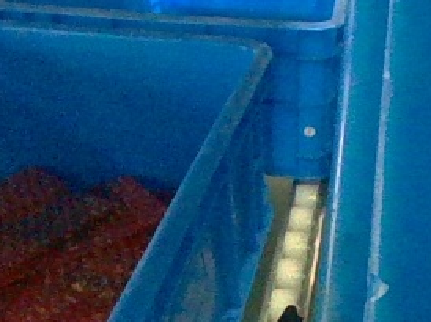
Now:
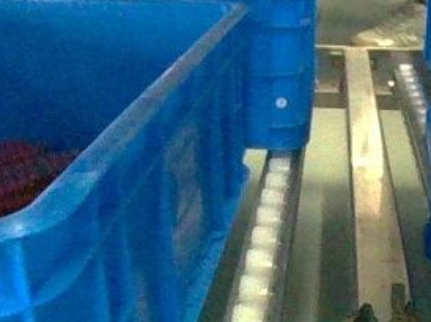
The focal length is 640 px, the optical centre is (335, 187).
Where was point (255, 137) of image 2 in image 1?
[280, 166]
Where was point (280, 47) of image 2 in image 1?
[309, 79]
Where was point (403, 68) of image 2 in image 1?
out of view
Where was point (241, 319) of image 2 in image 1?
out of view
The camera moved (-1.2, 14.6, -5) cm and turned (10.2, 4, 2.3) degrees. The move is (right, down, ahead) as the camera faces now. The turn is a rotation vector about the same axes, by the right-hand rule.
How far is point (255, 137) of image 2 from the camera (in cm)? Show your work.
Match in image 1: (280, 166)
Lens distortion: small
With the camera's turn undone = (280, 166) rotated by (-10.2, -4, -2.3) degrees = (235, 284)
Parallax in y = 284 − 137 = 147 px
Pixels from centre = 284 − 187 = 97 px
Depth = (focal length × move down − pixels from centre × move ahead) ÷ parallax = (640 × 14.6 − 97 × (-5)) ÷ 147 = (9344 − (-485)) ÷ 147 = 9829 ÷ 147 = 66.9 cm
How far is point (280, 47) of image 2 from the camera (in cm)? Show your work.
Match in image 1: (309, 79)
Lens distortion: small
With the camera's turn undone = (309, 79) rotated by (-10.2, -4, -2.3) degrees = (263, 196)
Parallax in y = 196 − 47 = 149 px
Pixels from centre = 196 − 187 = 9 px
Depth = (focal length × move down − pixels from centre × move ahead) ÷ parallax = (640 × 14.6 − 9 × (-5)) ÷ 149 = (9344 − (-45)) ÷ 149 = 9389 ÷ 149 = 63.0 cm
